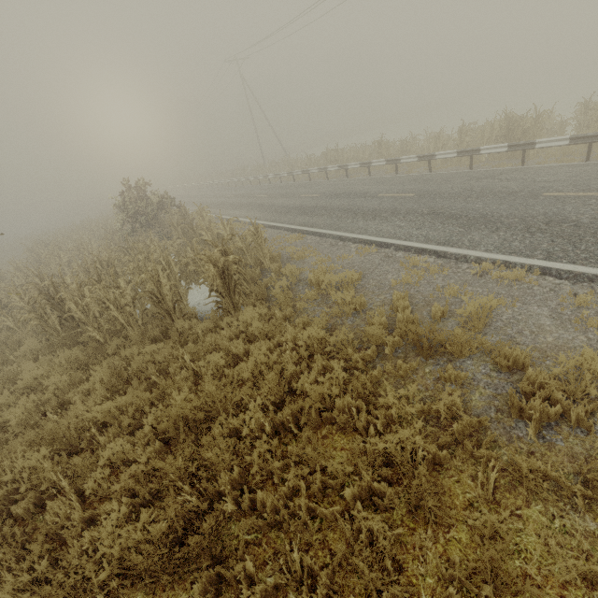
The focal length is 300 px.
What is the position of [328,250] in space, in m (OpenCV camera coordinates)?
(0.94, -1.53, 9.52)

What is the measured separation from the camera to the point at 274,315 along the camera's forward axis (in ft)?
23.2

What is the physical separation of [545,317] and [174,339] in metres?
7.07

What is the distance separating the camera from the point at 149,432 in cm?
469

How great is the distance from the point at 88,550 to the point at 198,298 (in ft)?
23.3

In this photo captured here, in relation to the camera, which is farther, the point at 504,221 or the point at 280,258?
the point at 280,258

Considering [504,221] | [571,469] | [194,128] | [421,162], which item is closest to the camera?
[571,469]

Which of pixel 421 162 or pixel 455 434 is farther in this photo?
pixel 421 162

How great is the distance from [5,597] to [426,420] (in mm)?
4826

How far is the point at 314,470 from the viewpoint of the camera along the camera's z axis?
3.76m

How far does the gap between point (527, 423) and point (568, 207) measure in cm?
636

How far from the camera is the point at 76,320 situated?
786cm

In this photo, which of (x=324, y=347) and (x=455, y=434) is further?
(x=324, y=347)

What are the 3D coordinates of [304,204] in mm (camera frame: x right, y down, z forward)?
(261, -4810, 15164)

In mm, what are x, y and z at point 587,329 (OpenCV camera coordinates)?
(4120, 434, 4273)

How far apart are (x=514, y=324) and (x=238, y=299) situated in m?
5.54

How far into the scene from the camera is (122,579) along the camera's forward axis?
3271mm

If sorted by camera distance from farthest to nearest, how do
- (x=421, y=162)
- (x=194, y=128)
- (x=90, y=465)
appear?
(x=194, y=128)
(x=421, y=162)
(x=90, y=465)

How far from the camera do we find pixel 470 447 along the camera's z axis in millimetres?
3211

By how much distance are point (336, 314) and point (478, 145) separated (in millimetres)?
15607

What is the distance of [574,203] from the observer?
7.20 meters
